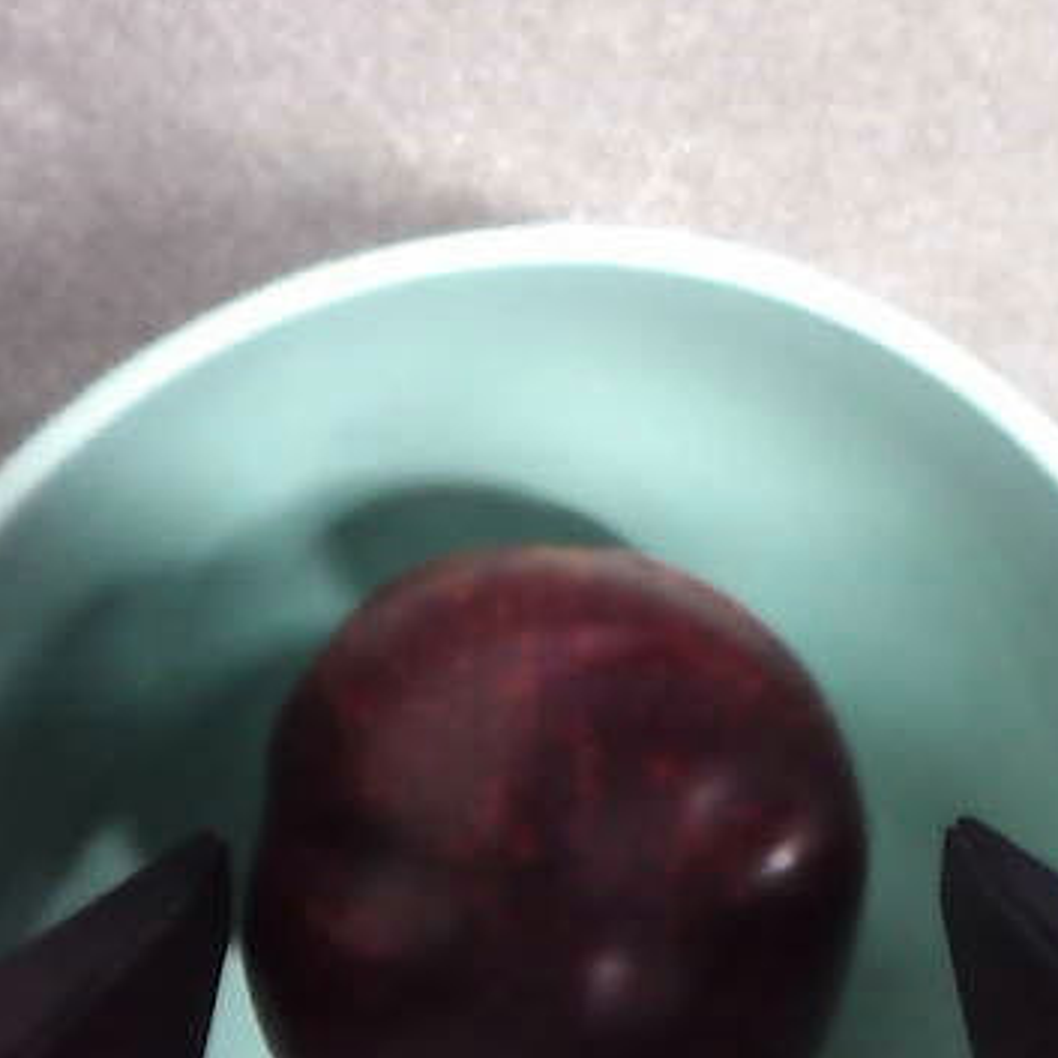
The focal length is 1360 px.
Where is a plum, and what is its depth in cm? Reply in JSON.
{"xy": [555, 930], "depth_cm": 10.4}
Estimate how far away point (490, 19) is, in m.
0.17
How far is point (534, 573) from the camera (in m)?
0.12
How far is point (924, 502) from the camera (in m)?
0.13
